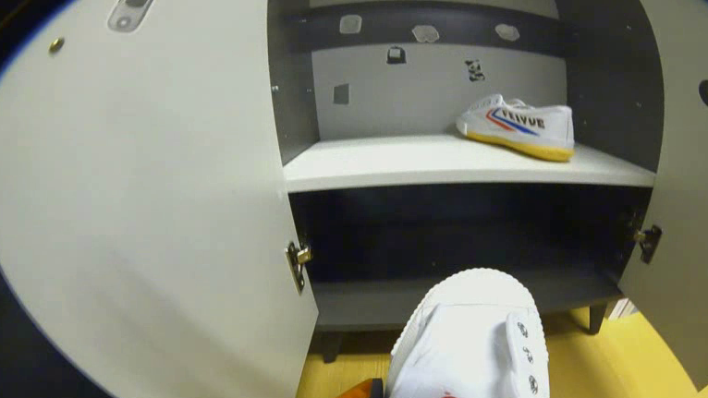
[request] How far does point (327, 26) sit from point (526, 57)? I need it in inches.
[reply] 14.7 inches
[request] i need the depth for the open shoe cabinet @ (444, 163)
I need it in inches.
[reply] 11.9 inches
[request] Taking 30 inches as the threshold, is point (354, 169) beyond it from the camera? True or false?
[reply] false
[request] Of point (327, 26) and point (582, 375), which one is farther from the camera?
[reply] point (327, 26)
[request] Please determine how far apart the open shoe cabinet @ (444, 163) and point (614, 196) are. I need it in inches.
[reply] 12.0 inches
